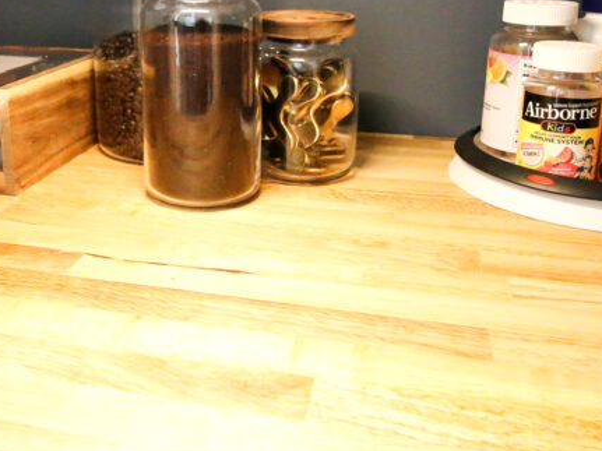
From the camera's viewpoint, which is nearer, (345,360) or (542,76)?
(345,360)

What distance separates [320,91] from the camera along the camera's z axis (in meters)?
0.84

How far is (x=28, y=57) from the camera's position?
3.07ft

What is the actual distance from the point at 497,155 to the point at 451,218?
0.12 metres

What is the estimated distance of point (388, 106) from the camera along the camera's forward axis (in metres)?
1.05

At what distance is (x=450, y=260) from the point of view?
691 mm

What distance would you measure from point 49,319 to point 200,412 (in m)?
0.16

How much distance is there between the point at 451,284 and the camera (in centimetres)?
65

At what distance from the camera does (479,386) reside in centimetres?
52

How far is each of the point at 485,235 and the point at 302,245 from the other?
0.17 metres

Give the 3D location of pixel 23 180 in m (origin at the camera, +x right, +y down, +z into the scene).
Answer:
(-0.31, -0.05, 0.81)

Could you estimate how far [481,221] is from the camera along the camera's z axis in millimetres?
778

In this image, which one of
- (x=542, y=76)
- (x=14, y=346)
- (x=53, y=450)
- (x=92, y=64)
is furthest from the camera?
(x=92, y=64)

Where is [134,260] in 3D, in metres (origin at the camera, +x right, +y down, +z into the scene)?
(-0.15, 0.03, 0.66)

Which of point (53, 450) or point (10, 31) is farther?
point (10, 31)

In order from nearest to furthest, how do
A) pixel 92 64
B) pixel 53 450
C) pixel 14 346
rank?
1. pixel 53 450
2. pixel 14 346
3. pixel 92 64

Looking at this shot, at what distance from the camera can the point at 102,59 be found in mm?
912

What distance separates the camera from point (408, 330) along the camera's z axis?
58 cm

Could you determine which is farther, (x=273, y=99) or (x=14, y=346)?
(x=273, y=99)

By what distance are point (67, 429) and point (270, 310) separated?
188mm

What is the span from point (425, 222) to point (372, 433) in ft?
1.09

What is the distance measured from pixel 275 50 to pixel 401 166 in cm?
21

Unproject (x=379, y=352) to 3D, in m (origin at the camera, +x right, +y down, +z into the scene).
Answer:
(0.05, 0.08, 0.55)
